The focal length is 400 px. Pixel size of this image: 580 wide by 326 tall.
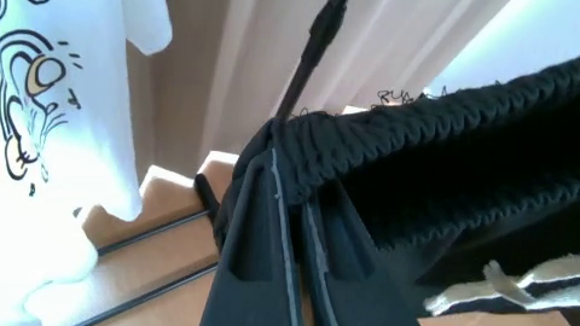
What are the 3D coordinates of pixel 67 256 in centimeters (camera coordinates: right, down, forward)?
(-37.5, 15.7, 61.5)

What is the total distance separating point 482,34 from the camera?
4.509ft

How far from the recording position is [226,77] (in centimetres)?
89.7

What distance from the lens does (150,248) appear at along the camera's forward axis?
113.9 cm

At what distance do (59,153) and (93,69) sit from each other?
0.160 metres

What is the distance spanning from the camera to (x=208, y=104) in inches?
37.54

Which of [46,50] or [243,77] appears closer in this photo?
[46,50]

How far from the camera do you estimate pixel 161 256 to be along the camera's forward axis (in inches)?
44.67

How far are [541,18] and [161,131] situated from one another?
1.167 meters

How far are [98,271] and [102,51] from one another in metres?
0.829

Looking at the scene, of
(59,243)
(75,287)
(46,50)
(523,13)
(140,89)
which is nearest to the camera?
(46,50)

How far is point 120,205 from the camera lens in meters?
0.738

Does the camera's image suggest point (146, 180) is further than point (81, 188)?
Yes

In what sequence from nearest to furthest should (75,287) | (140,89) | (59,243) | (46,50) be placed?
(46,50), (59,243), (140,89), (75,287)

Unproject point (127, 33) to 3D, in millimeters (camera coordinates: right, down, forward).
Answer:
(-211, -168, 491)

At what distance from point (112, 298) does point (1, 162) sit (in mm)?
823

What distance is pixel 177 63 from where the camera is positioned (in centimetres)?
81.2

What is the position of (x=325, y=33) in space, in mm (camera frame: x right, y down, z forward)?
(41, -159, 488)

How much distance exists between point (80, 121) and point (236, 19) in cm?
38.7

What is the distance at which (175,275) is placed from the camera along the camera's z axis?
1113mm

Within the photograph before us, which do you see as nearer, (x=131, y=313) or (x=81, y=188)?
(x=81, y=188)

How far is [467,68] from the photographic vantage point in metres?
1.459

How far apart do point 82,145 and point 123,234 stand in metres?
0.661
